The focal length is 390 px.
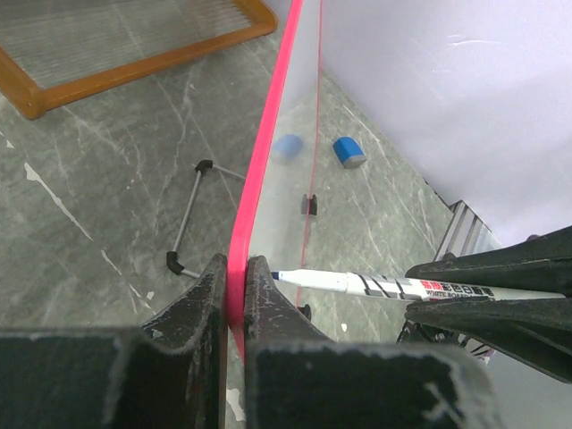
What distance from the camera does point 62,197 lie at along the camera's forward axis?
0.36m

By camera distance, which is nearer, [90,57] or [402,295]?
[402,295]

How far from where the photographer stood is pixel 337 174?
2.088 ft

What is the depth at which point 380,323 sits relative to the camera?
52.7cm

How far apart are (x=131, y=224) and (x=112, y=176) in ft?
0.20

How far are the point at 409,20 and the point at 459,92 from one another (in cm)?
16.3

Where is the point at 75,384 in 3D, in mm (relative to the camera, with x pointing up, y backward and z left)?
(-14, -30, 17)

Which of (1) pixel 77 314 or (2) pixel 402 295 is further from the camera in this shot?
(1) pixel 77 314

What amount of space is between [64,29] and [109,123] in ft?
0.49

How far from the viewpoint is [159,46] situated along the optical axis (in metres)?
0.54

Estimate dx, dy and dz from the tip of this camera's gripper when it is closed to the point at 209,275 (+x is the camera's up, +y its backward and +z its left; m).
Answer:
(0.000, 0.034, 0.006)

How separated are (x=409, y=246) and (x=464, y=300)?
511 millimetres

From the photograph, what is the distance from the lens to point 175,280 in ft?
1.27

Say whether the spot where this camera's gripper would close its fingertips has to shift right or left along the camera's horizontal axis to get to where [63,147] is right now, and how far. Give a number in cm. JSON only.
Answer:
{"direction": "left", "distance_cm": 21.6}

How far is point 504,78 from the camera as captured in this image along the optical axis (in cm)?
69.9

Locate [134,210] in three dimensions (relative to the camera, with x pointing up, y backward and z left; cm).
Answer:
(0.4, -39.8, 16.1)

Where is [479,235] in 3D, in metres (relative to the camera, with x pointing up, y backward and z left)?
(-0.043, -0.810, -0.391)

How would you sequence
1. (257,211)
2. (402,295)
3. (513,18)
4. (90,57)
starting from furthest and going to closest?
(513,18), (90,57), (402,295), (257,211)

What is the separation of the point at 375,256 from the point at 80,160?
1.380 ft

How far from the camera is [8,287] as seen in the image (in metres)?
0.30

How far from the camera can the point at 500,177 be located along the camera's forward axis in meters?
0.78

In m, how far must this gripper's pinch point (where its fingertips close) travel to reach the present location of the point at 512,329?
0.11

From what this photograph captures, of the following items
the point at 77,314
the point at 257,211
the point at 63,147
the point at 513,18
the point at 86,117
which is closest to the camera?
the point at 257,211

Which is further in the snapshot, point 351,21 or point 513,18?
point 351,21

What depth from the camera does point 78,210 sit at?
36.3 cm

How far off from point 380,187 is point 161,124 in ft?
1.28

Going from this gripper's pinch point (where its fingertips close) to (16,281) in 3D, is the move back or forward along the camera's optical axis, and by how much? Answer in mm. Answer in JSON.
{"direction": "forward", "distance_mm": 156}
